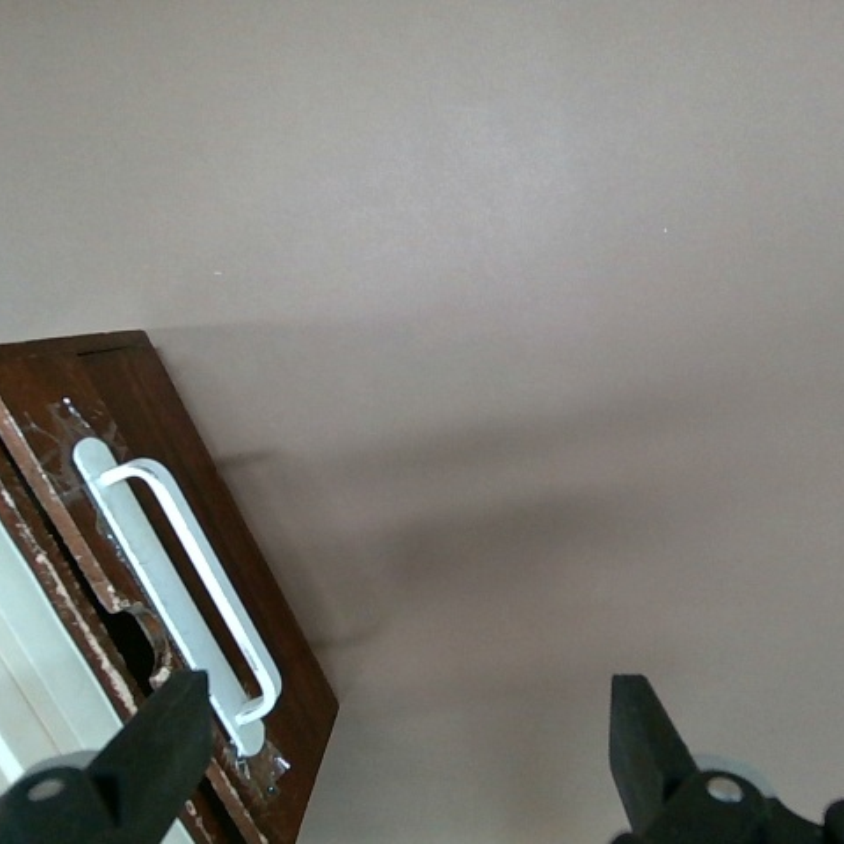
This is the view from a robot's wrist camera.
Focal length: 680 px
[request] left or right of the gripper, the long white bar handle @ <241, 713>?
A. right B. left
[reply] B. left
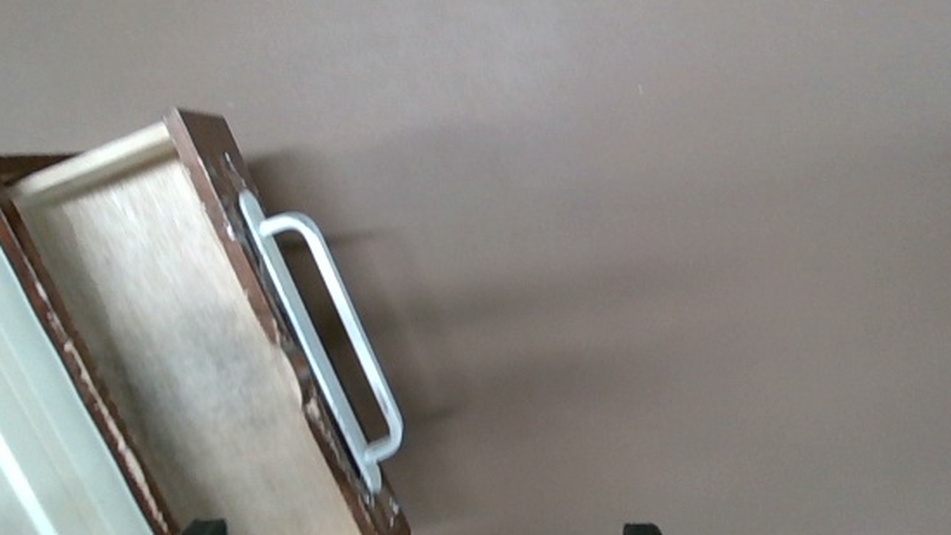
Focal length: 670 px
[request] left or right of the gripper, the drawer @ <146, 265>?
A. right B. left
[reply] B. left
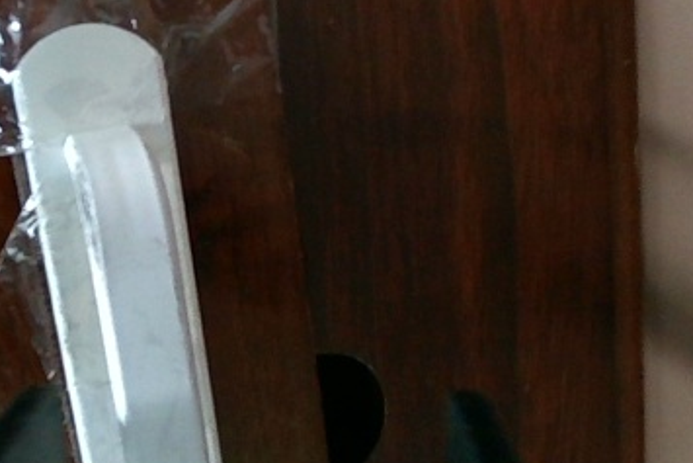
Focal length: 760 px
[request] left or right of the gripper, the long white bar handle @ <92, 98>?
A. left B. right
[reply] A. left
